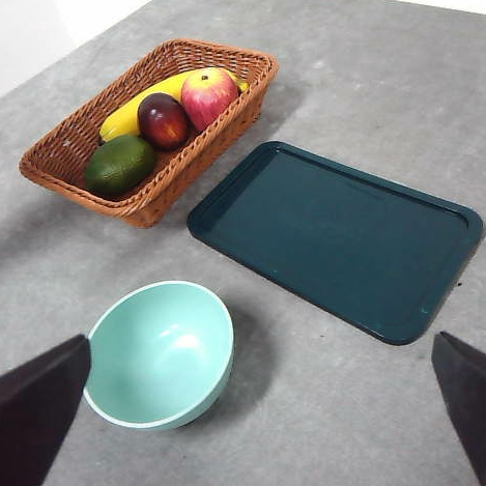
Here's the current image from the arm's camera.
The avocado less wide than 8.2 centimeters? Yes
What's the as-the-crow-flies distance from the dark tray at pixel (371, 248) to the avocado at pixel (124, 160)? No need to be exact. ~28 centimeters
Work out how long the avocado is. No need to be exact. Approximately 8 centimeters.
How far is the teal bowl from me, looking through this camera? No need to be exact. It's about 41 centimeters away.
